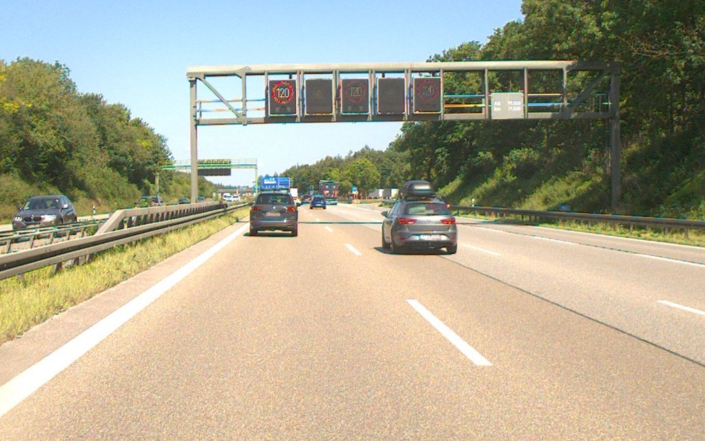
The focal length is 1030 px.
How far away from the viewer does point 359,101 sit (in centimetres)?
5401

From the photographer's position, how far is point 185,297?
49.8 ft

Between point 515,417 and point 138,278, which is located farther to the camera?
point 138,278

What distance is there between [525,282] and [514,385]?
10.00 m

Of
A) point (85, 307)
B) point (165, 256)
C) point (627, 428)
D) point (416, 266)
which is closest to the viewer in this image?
point (627, 428)

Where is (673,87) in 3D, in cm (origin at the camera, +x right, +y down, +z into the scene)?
(1828, -722, 5939)

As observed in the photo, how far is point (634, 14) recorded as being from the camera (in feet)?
169

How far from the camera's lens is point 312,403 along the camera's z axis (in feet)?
24.8

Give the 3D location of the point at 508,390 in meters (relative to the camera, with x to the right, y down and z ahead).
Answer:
(1.23, 1.28, 8.21)

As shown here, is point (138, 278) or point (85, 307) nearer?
point (85, 307)

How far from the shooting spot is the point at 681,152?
185 ft

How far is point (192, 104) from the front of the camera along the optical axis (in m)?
54.2

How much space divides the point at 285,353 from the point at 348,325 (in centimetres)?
230

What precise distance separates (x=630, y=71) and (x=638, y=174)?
6091mm

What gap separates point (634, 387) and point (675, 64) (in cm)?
4931

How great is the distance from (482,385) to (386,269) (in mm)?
12992

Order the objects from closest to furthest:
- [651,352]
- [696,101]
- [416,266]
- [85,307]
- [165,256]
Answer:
1. [651,352]
2. [85,307]
3. [416,266]
4. [165,256]
5. [696,101]

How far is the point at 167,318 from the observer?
41.2 feet

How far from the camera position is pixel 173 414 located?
716 centimetres

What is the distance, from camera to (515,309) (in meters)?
14.0

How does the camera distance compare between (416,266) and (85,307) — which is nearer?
(85,307)

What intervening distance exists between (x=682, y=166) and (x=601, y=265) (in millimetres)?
33066

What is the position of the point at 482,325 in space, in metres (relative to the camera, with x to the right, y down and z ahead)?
(1.52, 1.18, 12.22)
